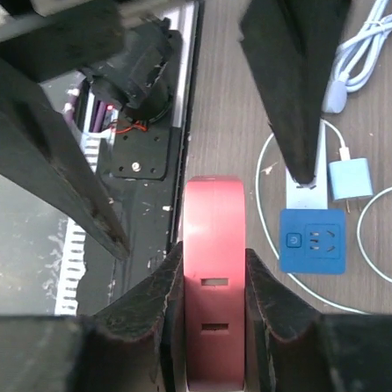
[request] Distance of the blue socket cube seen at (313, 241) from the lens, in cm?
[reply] roughly 34.7 centimetres
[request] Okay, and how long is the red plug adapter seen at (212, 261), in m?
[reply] roughly 0.063 metres
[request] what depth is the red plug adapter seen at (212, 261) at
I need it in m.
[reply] roughly 0.104 metres
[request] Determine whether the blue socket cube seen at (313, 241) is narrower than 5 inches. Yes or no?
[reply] yes
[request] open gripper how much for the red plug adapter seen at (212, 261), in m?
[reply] roughly 0.017 metres
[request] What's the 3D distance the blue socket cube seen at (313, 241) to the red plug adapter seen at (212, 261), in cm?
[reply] roughly 25.7 centimetres
